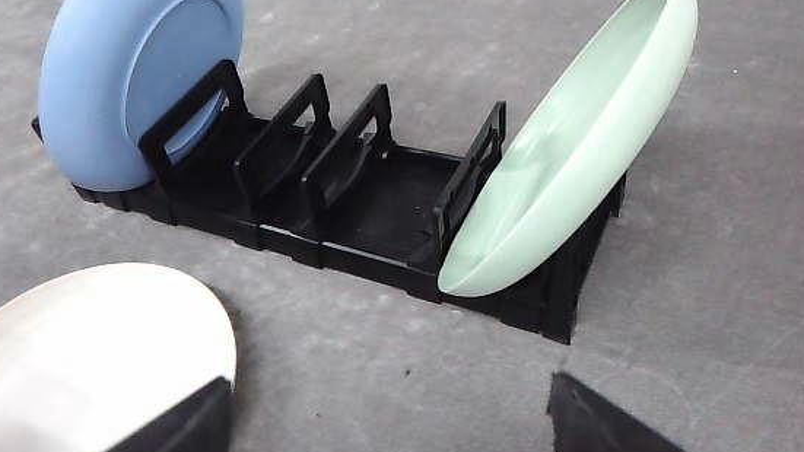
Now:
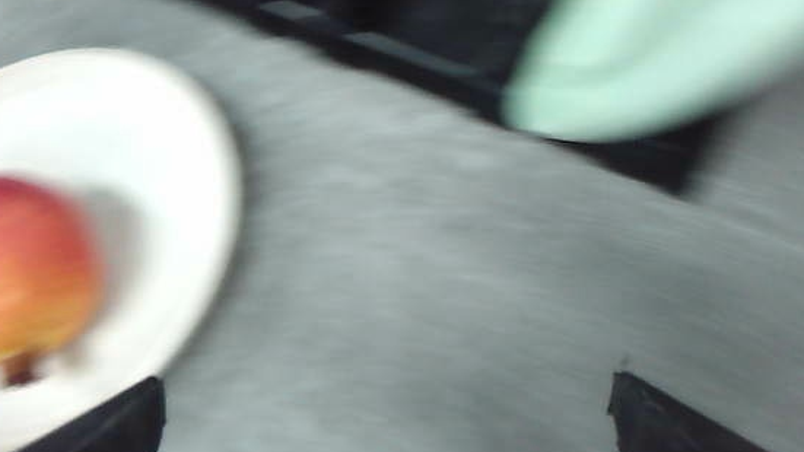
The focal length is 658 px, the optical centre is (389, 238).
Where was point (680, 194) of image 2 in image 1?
[560, 339]
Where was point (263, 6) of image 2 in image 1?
[256, 228]
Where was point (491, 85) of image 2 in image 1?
[422, 270]
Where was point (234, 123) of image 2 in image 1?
[231, 311]
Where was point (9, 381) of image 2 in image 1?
out of view
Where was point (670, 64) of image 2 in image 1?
[515, 238]
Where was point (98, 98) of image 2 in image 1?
[128, 299]
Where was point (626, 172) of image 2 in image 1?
[522, 325]
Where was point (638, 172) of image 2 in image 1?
[529, 324]
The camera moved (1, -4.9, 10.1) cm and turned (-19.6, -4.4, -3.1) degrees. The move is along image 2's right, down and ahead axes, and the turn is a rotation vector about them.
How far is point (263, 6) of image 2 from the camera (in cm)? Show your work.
Match in image 1: (256, 228)
Lens distortion: small
Corrected for the turn = (256, 228) rotated by (19.6, 4.4, 3.1) degrees = (308, -12)
Shift in x = 308 - 263 = 45 px
Pixels from centre = 308 - 389 = -81 px
Depth = (focal length * move right - pixels from centre * move ahead) / shift = (658 * 1 - (-81) * 10.1) / 45 = (658 - (-818.1)) / 45 = 1476.1 / 45 = 32.8 cm
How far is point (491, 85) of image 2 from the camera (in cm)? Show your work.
Match in image 1: (422, 270)
Lens distortion: small
Corrected for the turn = (422, 270) rotated by (19.6, 4.4, 3.1) degrees = (480, 42)
Shift in y = 42 - 85 = -43 px
Pixels from centre = 42 - 238 = -196 px
Depth = (focal length * move down - pixels from centre * move ahead) / shift = (658 * (-4.9) - (-196) * 10.1) / (-43) = (-3224.2 - (-1979.6)) / (-43) = -1244.6 / (-43) = 28.9 cm
